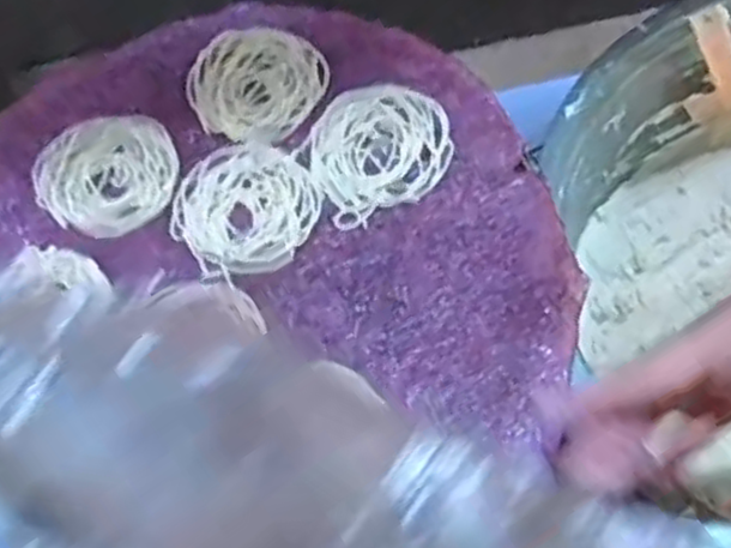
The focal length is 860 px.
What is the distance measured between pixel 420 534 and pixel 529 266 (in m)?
0.276

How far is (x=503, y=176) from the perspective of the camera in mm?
480

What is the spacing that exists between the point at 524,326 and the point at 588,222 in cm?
23.3

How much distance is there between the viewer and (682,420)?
341 mm

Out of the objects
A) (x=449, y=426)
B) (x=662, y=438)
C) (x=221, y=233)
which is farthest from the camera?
(x=221, y=233)

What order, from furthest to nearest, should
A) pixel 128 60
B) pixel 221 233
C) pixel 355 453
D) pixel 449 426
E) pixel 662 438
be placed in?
pixel 128 60 → pixel 221 233 → pixel 449 426 → pixel 662 438 → pixel 355 453

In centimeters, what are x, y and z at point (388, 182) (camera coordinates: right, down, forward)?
(1.3, -5.2, 49.2)

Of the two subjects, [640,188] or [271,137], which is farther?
[640,188]

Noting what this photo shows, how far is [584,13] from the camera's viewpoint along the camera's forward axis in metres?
0.757

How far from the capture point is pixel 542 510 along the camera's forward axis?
205mm

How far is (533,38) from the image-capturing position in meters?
0.765

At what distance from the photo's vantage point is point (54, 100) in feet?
1.745

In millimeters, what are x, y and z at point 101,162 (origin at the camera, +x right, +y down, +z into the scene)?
(-153, -64, 512)

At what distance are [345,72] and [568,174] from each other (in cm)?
16.0

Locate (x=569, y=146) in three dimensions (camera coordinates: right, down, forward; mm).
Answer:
(133, -82, 556)

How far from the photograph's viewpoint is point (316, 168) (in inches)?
19.57

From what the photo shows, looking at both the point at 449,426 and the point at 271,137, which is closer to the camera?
the point at 449,426

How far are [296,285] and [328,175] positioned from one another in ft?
0.225

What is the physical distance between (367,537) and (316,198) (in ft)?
1.037

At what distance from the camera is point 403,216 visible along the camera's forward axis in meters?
0.484

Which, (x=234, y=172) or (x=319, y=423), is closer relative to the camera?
(x=319, y=423)

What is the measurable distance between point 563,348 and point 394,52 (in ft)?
0.684

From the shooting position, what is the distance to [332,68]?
523 millimetres
